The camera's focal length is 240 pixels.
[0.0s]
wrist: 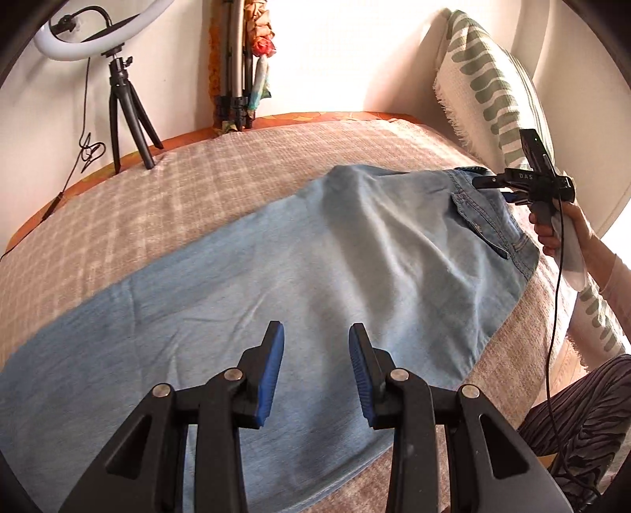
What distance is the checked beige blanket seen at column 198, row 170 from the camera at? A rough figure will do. From the look of it, the checked beige blanket seen at column 198, row 170 is 30 cm from the camera.
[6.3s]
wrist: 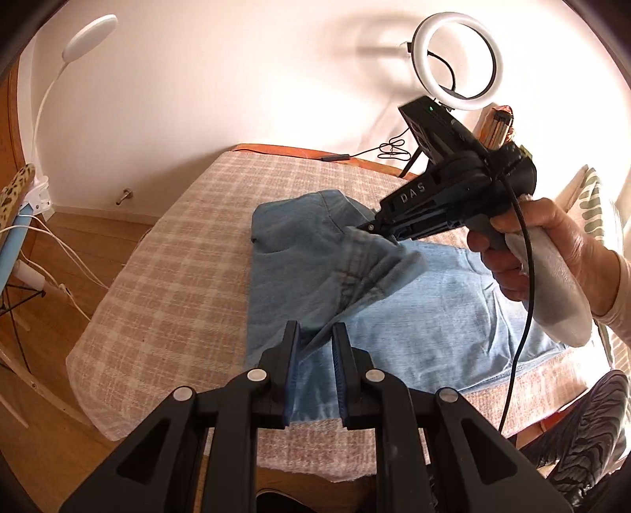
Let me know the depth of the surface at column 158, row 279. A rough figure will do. The depth of the surface at column 158, row 279 is 24 cm.
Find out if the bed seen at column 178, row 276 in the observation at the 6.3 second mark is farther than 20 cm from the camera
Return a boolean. True
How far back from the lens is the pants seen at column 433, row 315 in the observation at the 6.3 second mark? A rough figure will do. From the look of it, the pants seen at column 433, row 315 in the observation at the 6.3 second mark is 27 cm from the camera.
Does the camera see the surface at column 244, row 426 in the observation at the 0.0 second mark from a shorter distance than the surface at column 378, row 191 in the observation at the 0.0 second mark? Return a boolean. True
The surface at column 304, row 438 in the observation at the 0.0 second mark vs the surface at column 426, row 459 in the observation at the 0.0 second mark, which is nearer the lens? In the depth comparison of the surface at column 304, row 438 in the observation at the 0.0 second mark and the surface at column 426, row 459 in the observation at the 0.0 second mark, the closer one is the surface at column 426, row 459 in the observation at the 0.0 second mark.
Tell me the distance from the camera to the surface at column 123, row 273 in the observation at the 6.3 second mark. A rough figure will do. The photo places the surface at column 123, row 273 in the observation at the 6.3 second mark at a depth of 24 cm.
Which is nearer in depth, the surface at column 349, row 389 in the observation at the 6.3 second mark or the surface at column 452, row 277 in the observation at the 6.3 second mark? Between the surface at column 349, row 389 in the observation at the 6.3 second mark and the surface at column 452, row 277 in the observation at the 6.3 second mark, the one closer to the camera is the surface at column 349, row 389 in the observation at the 6.3 second mark.
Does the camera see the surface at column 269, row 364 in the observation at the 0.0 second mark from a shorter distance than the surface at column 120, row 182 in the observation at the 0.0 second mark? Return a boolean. True
